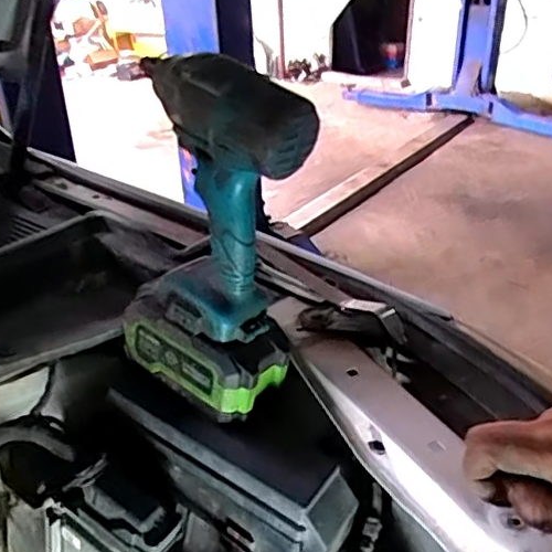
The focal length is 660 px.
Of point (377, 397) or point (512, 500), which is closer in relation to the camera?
point (512, 500)

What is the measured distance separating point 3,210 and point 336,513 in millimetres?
490

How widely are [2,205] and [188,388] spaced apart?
35.5 cm

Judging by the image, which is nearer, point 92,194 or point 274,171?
point 274,171

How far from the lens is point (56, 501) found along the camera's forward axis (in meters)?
0.522

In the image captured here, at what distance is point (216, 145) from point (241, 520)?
0.935ft

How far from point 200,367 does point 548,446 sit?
255mm

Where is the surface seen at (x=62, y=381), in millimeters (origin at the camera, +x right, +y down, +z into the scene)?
(-190, 94, 583)

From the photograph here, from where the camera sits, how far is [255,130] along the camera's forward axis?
1.365ft

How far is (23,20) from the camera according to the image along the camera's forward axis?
29.24 inches

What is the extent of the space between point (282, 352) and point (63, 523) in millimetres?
220

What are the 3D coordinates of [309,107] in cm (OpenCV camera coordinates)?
(2.2, -10.8, 42.9)

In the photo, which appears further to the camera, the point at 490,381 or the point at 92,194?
the point at 92,194

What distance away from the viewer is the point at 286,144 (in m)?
0.428

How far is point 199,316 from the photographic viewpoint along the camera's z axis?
509mm

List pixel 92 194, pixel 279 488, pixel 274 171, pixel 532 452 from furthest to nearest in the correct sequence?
pixel 92 194, pixel 279 488, pixel 274 171, pixel 532 452

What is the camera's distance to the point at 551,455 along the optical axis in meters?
0.383

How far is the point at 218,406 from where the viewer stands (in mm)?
520

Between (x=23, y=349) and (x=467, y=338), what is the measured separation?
0.370 meters

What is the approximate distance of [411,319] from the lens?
591 mm

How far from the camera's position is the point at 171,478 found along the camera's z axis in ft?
1.761

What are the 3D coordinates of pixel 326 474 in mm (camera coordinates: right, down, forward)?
(39, 154, 509)

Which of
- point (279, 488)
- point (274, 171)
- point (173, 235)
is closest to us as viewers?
point (274, 171)
